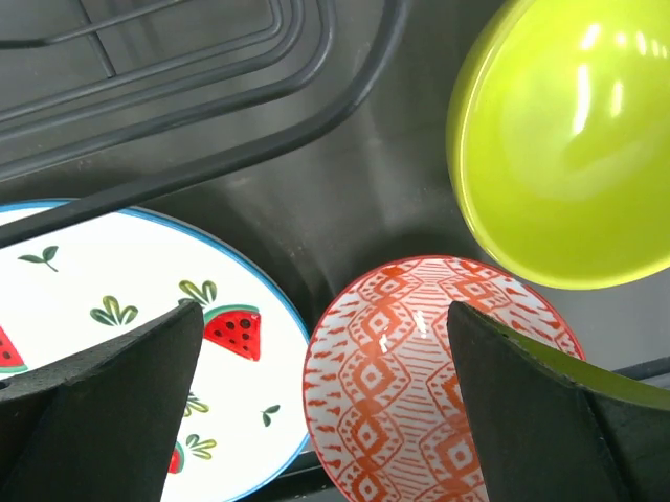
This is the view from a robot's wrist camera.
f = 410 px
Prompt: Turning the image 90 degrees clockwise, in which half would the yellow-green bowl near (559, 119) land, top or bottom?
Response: Bottom.

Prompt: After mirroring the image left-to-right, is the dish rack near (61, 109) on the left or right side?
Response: Right.

